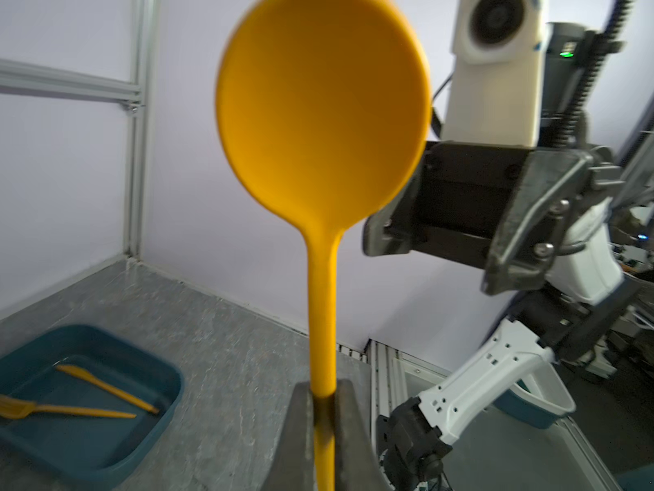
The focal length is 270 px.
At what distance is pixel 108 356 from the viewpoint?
0.47 meters

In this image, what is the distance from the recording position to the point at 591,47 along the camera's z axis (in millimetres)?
177

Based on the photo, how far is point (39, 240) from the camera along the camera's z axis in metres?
0.54

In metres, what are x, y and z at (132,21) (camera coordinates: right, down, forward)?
(-0.422, -0.455, 0.576)

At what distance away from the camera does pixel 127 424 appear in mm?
413

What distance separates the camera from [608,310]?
0.37m

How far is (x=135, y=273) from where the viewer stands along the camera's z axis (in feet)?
2.27

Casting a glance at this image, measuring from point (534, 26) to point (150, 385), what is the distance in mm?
608

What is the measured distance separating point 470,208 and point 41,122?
69.8 cm

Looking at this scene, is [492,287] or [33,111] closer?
[492,287]

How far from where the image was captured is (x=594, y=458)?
0.68 meters

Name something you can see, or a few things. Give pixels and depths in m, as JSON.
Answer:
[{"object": "knife", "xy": [107, 386], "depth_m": 0.442}, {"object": "dark blue tray", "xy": [90, 454], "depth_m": 0.369}, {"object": "fork", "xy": [11, 407], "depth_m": 0.375}]

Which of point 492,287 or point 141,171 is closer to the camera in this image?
point 492,287

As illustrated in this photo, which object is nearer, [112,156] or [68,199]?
[68,199]

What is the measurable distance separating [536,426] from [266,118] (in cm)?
93.8

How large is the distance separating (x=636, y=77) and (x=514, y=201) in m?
0.67

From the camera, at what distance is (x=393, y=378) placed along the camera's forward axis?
0.69 meters

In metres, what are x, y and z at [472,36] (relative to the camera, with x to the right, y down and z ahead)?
(0.071, -0.096, 0.137)
